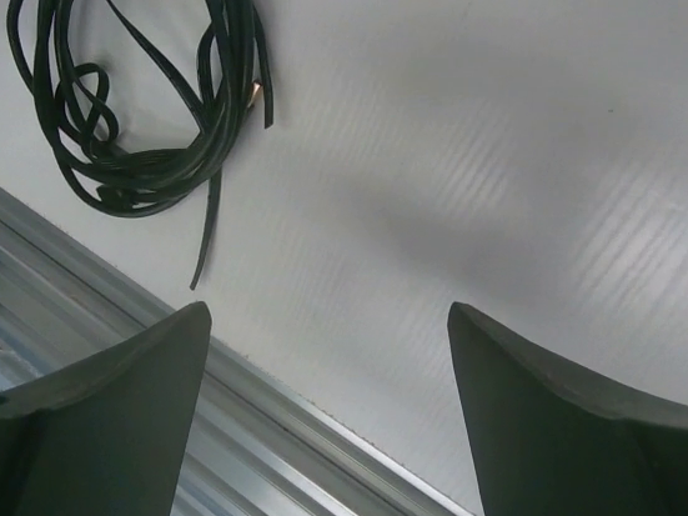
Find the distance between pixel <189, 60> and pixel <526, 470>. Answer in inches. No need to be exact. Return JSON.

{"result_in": 9}

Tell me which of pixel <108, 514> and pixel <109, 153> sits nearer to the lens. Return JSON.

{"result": "pixel <108, 514>"}

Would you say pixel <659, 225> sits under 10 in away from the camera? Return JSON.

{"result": true}

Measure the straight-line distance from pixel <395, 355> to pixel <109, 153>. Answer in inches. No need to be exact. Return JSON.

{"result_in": 7}

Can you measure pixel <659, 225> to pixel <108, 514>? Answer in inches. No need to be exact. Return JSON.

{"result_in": 8}

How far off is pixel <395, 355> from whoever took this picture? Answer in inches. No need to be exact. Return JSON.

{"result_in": 9}

